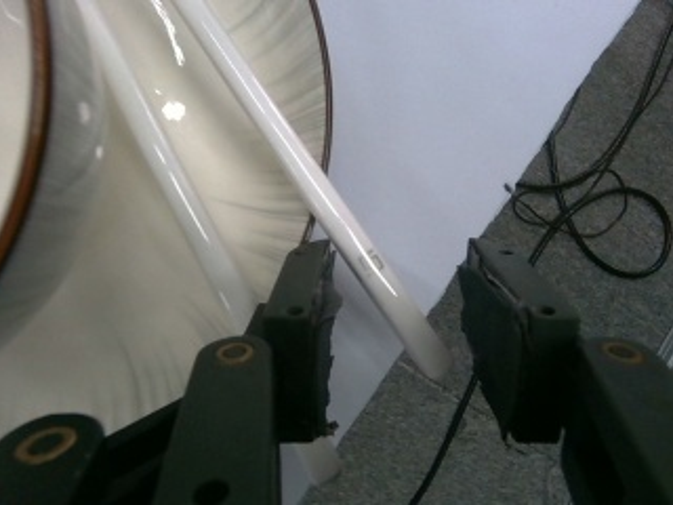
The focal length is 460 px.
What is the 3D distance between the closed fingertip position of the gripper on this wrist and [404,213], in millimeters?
38

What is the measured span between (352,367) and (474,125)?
0.087m

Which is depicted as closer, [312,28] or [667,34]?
[312,28]

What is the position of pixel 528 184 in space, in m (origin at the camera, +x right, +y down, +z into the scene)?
(0.358, -0.127, 0.829)

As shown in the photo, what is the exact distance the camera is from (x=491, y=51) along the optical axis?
0.487 feet

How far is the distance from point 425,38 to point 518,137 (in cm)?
4.4

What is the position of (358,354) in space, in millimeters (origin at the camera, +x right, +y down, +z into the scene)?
(7, 32, 141)

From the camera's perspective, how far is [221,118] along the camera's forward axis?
0.421ft

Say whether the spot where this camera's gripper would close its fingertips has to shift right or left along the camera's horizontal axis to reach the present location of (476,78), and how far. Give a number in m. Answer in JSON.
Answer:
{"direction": "right", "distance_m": 0.031}

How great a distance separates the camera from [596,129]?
33.36 inches

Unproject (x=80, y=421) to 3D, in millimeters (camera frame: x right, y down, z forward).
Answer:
(-32, 21, 58)

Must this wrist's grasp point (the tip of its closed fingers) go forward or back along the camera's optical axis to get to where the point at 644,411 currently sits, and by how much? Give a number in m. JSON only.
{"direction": "back", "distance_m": 0.058}

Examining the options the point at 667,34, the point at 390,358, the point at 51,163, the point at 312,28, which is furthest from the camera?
the point at 667,34

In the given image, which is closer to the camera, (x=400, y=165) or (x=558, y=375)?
(x=558, y=375)

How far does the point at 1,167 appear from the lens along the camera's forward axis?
0.120 meters

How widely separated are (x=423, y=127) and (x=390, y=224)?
0.109 feet

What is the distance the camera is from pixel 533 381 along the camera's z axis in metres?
0.073

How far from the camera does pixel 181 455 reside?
0.052 m

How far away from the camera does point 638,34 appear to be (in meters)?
0.861

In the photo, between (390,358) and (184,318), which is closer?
(184,318)

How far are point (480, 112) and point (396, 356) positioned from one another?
8.4cm

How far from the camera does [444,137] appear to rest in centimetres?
14.6

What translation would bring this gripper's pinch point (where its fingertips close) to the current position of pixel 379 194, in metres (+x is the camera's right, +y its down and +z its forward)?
(-0.001, -0.024, 0.031)

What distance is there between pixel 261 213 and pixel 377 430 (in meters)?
0.752

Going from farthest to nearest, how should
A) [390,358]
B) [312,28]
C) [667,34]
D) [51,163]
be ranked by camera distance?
[667,34] → [390,358] → [312,28] → [51,163]

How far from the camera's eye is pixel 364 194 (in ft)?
0.467

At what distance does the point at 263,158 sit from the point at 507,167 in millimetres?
80
